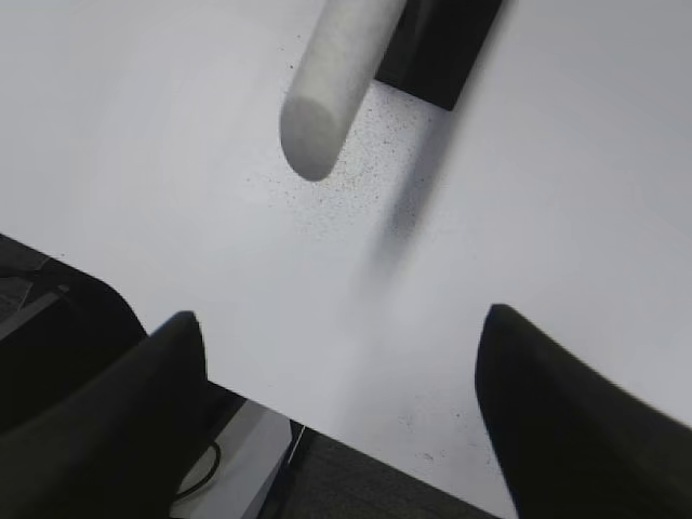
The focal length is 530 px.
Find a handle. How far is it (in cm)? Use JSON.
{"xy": [347, 45], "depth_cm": 13.9}
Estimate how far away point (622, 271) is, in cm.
28.3
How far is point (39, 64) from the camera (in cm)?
29.7
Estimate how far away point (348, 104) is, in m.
0.14
